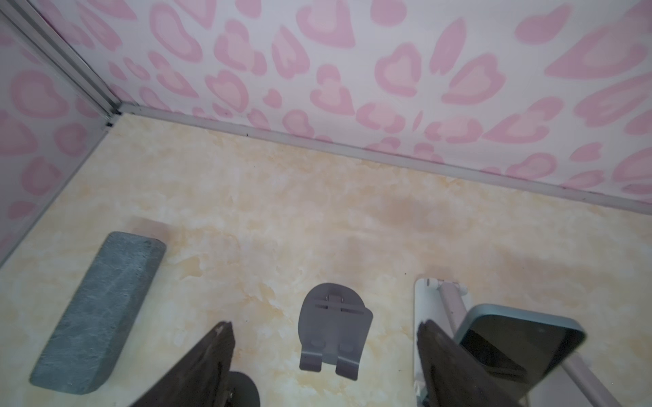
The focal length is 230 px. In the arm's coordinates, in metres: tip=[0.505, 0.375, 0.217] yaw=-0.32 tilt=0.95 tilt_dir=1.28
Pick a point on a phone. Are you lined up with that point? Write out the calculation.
Phone: at (519, 342)
Where the gripper would land, going straight down: (329, 334)
Offset right in the image ≈ 0.133 m
Offset up in the image ≈ -0.003 m
Image right, in the arm's axes = (cos(yaw), sin(yaw)) = (cos(-0.32), sin(-0.32)) = (0.949, -0.315)
Image up, in the arm's axes = (-sin(yaw), cos(yaw)) = (0.315, 0.949)
Move = offset right × image right + offset up × image up = 0.133 × (0.949, -0.315) + (-0.003) × (0.315, 0.949) = (0.125, -0.045) m
New position = tip + move = (0.505, 0.375) + (0.125, -0.045) = (0.630, 0.330) m
Distance to move = √(0.125² + (-0.045)²) = 0.133 m
Lined up (within 0.02 m)? 0.133 ≥ 0.02, so no
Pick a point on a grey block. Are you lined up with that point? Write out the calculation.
Grey block: at (78, 359)
Where the gripper would land, going straight down: (329, 334)
Offset right in the image ≈ -0.271 m
Offset up in the image ≈ -0.025 m
Image right, in the arm's axes = (cos(yaw), sin(yaw)) = (cos(-0.32), sin(-0.32)) = (0.949, -0.315)
Image up, in the arm's axes = (-sin(yaw), cos(yaw)) = (0.315, 0.949)
Move = offset right × image right + offset up × image up = -0.271 × (0.949, -0.315) + (-0.025) × (0.315, 0.949) = (-0.265, 0.062) m
New position = tip + move = (0.505, 0.375) + (-0.265, 0.062) = (0.240, 0.437) m
Distance to move = √((-0.265)² + 0.062²) = 0.272 m
Lined up (within 0.02 m)? 0.272 ≥ 0.02, so no
